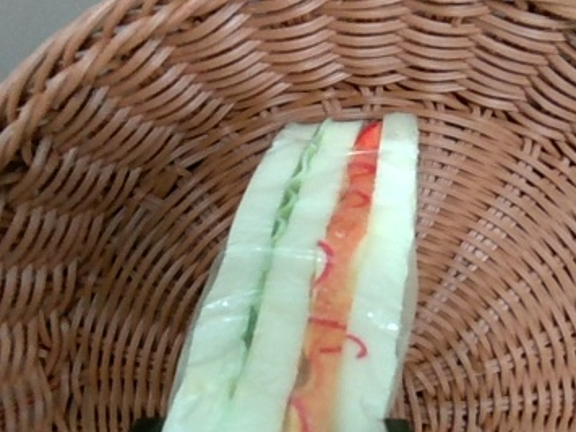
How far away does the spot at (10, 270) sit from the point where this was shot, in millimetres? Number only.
205
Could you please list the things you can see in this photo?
A wrapped sandwich, a wicker basket, and dark tips at the bottom edge are in view.
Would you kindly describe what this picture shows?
The picture looks down at a sandwich in clear wrapping, with green and orange-red fillings, above a brown woven basket.
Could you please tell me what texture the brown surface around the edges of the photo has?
A woven, wicker-like texture
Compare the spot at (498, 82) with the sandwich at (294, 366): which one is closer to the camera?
sandwich at (294, 366)
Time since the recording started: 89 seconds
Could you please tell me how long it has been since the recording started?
89 seconds
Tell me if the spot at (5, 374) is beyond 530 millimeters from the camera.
No
